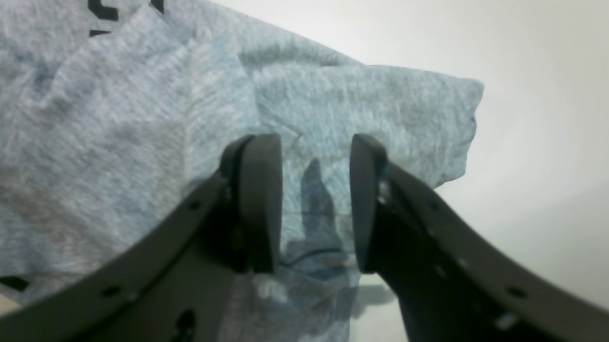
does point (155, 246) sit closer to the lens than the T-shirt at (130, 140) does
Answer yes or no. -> Yes.
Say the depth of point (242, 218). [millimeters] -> Close to 88mm.
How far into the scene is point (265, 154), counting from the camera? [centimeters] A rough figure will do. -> Around 9cm.
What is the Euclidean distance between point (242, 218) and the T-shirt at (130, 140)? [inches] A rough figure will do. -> Around 4in.
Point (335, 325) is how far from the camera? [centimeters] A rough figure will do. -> Its depth is about 20cm.
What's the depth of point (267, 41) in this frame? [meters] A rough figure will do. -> About 0.17m from the camera.
